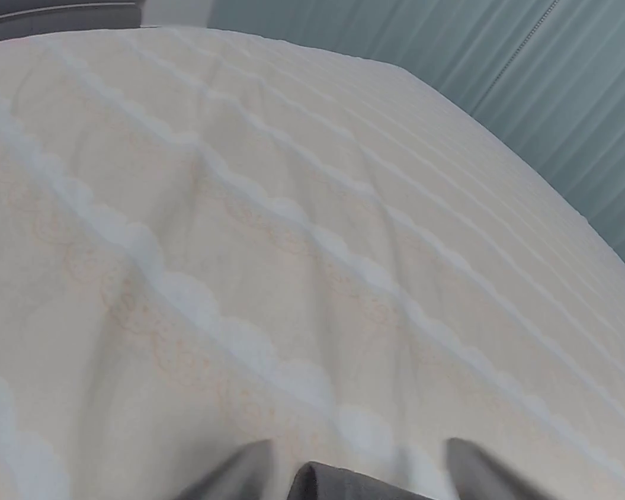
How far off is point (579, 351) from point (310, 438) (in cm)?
27.1

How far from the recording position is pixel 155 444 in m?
0.077

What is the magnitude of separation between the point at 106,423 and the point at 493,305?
225 mm

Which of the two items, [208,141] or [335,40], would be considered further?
[335,40]

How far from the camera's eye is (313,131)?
0.878ft

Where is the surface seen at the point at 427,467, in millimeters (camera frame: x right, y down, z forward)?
(44, 86, 97)

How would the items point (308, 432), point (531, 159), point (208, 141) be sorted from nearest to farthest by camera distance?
point (308, 432)
point (208, 141)
point (531, 159)

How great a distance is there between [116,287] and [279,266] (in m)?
0.070

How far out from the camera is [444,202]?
0.278 metres

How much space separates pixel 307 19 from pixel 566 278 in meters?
1.755

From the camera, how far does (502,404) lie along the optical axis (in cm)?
13.3

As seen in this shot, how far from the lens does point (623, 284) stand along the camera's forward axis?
53.7 centimetres

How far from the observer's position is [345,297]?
0.478 feet

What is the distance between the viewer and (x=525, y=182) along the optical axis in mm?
621

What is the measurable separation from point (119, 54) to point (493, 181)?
50.8 cm

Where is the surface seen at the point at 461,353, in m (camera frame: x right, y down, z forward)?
(0.081, 0.056, 0.149)

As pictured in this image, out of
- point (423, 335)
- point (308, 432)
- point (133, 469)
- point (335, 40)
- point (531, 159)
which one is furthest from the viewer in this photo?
point (335, 40)

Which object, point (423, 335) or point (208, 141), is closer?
point (423, 335)

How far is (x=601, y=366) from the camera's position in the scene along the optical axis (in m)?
0.207

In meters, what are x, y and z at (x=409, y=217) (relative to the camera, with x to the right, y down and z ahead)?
(0.073, -0.026, 0.227)

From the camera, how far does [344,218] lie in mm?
191

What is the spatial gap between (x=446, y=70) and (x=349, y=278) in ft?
4.805

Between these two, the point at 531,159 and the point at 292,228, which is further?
the point at 531,159
